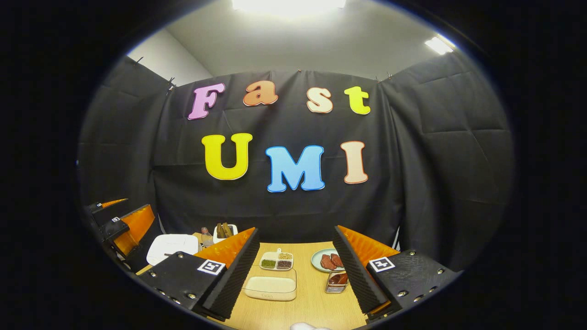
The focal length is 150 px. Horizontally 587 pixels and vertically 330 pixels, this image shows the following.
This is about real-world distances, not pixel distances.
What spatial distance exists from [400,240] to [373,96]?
132.7cm

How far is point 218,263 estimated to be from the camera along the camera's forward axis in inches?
2.47

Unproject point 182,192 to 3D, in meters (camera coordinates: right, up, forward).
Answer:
(-0.779, -0.188, 0.791)

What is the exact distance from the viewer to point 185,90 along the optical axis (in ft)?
2.652

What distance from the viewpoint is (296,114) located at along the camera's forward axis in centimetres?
90.2

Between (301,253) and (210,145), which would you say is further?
(210,145)

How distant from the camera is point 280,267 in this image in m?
0.519

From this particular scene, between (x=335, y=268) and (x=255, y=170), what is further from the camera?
(x=255, y=170)

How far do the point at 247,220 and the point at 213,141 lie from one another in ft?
1.982

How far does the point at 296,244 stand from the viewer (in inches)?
29.39

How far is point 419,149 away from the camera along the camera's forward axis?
72.2 centimetres

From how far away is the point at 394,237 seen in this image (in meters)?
0.787

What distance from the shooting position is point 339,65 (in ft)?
3.995

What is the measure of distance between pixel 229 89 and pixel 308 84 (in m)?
0.589

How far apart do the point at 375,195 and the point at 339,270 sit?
2.019ft

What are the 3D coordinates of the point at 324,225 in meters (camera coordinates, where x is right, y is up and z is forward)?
(0.190, -0.412, 0.867)

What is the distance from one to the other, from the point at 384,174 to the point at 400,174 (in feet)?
0.407

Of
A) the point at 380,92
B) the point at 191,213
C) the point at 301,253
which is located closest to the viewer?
the point at 301,253

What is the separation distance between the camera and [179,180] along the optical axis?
790 millimetres

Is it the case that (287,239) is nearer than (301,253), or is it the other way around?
(301,253)

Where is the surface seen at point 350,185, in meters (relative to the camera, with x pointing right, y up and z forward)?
(0.355, -0.127, 0.892)

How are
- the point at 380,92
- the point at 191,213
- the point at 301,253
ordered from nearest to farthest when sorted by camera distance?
the point at 301,253 → the point at 191,213 → the point at 380,92

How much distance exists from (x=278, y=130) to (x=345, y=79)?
0.811m
